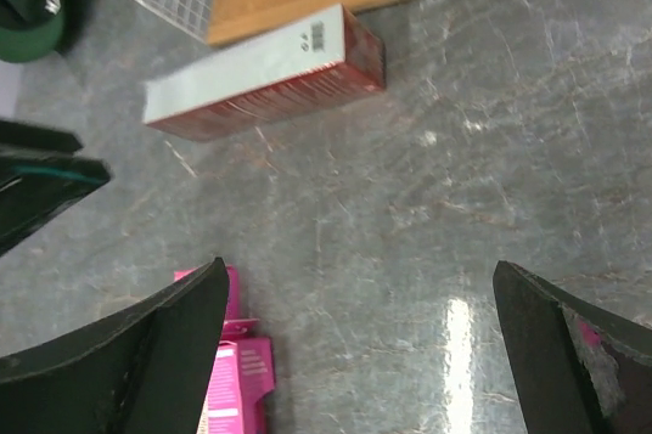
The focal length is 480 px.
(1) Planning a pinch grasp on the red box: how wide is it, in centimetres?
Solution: Roughly 6.7 centimeters.
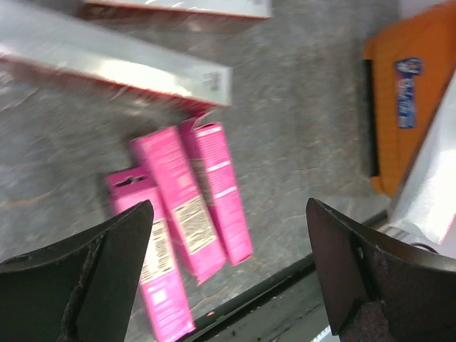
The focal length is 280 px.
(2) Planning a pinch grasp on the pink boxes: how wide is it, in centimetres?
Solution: Roughly 4.2 centimeters.
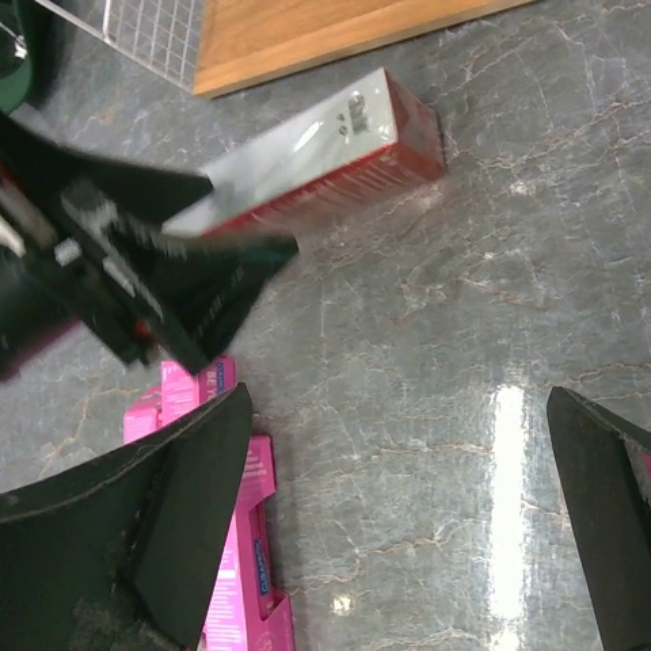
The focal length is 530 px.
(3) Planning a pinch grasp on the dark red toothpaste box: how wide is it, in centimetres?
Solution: Roughly 6.4 centimeters.
